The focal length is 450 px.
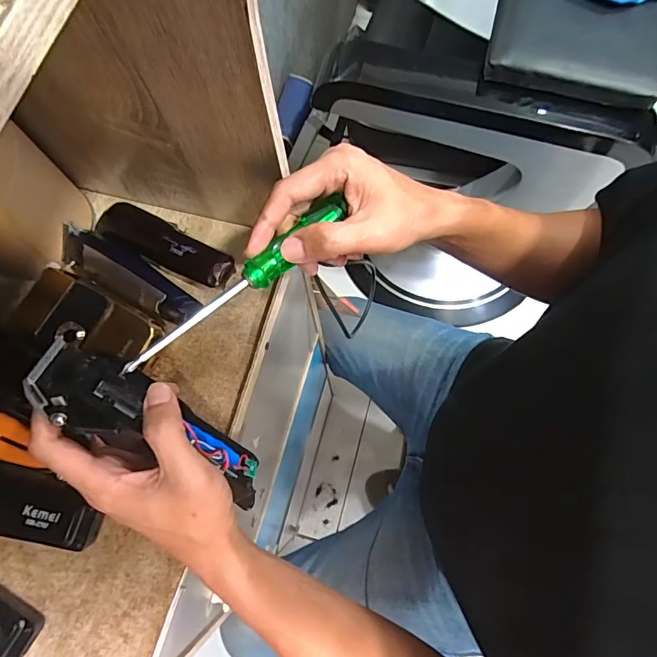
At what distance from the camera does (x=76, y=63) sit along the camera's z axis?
280 millimetres

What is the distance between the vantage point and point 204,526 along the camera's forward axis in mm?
283

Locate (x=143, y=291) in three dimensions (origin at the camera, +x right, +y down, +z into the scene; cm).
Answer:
(-15.4, -3.1, 37.2)

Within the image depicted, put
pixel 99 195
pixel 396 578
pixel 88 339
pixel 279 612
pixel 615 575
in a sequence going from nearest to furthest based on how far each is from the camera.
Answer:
pixel 615 575
pixel 279 612
pixel 88 339
pixel 99 195
pixel 396 578

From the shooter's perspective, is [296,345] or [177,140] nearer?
[177,140]

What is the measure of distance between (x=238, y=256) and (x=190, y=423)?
16.8 cm

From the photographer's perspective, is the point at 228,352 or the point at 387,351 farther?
the point at 387,351

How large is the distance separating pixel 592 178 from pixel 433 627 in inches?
25.12

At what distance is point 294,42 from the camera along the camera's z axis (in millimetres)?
1144

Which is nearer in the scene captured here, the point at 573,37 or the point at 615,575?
the point at 615,575

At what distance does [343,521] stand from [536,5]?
3.630ft

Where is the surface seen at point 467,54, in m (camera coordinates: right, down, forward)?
(0.276, -0.544, 0.886)

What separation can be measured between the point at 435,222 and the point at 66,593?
38.9 centimetres

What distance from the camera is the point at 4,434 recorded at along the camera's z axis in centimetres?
33.7

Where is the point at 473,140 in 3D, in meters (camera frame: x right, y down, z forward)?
(0.205, -0.266, 0.630)

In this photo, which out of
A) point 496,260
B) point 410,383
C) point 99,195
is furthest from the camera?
point 410,383

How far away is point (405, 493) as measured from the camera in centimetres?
61.2

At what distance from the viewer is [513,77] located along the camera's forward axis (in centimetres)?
56.8

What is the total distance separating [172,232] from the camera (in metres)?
0.41

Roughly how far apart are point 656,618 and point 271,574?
0.749ft

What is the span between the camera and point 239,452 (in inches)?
13.38

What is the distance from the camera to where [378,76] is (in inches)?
39.57

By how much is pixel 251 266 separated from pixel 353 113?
43.5 centimetres
